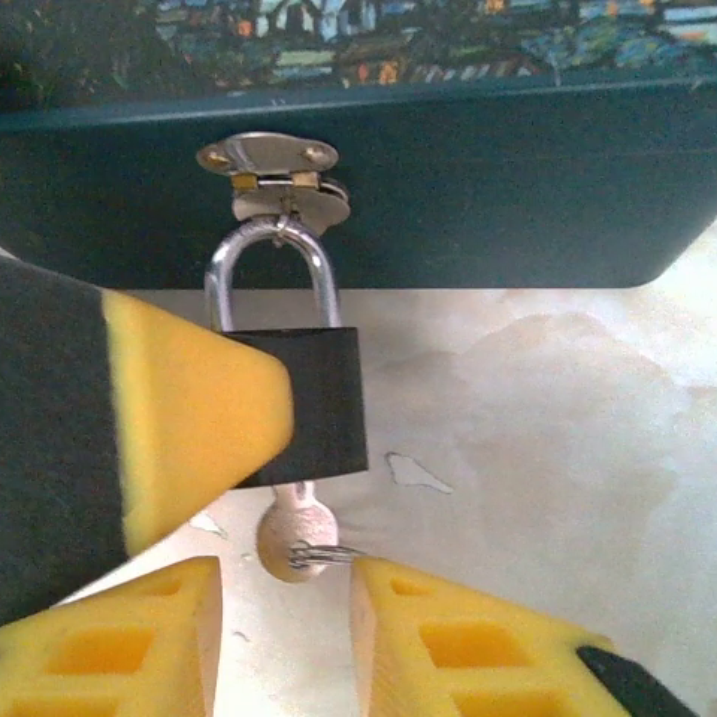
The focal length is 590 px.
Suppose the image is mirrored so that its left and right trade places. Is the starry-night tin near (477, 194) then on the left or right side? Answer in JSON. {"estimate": "left"}
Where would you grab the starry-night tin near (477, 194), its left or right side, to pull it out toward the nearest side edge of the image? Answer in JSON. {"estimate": "right"}
